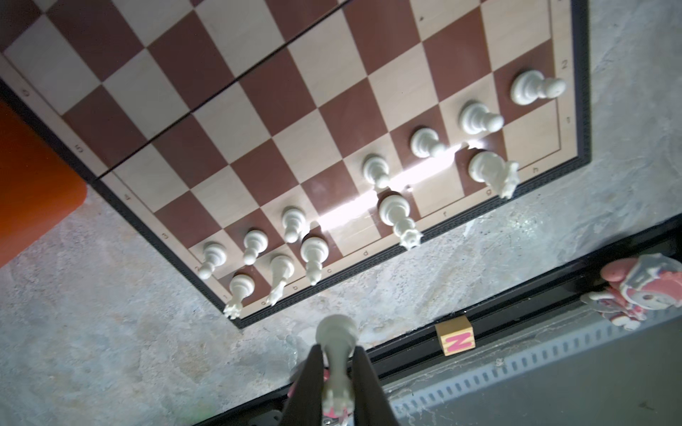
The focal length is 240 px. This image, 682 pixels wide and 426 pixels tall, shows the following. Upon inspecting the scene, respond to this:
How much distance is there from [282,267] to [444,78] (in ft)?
0.478

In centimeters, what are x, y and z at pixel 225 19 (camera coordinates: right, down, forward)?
(-5.4, -9.0, 11.6)

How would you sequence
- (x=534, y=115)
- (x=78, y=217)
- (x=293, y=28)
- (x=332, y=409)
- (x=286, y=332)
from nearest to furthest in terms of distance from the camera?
(x=332, y=409) → (x=293, y=28) → (x=534, y=115) → (x=78, y=217) → (x=286, y=332)

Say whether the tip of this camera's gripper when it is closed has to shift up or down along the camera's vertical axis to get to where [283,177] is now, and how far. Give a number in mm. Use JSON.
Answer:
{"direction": "up", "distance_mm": 75}

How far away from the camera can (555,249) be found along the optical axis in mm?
206

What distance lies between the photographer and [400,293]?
218mm

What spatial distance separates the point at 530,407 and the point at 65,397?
1.778ft

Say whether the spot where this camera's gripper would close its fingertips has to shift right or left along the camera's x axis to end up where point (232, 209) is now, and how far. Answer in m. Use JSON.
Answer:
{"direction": "left", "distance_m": 0.068}

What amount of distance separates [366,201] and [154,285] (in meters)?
0.187

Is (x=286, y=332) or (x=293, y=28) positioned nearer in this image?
(x=293, y=28)

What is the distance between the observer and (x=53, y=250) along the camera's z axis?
18.1 cm

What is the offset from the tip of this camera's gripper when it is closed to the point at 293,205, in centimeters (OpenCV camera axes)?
(-2.8, -5.9, 6.5)

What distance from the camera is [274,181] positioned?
15.2 centimetres

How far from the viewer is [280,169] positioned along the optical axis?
0.149m

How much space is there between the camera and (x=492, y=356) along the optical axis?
9.99 inches

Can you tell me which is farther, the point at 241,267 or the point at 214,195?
the point at 241,267

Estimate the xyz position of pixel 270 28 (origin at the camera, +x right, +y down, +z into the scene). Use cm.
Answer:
(-3.2, -8.7, 11.8)

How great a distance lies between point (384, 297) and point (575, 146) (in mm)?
169

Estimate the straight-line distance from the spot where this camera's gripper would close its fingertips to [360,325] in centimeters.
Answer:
14.8

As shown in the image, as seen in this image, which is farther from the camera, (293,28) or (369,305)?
(369,305)

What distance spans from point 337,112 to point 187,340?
0.782ft

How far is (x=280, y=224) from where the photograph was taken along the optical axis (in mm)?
165

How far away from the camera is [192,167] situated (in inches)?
5.70

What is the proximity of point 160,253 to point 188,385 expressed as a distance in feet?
0.572

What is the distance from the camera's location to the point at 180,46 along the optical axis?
0.391 feet

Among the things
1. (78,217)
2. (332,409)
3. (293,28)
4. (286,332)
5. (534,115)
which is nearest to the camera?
(332,409)

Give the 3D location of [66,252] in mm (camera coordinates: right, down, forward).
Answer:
(-205, 24, 182)
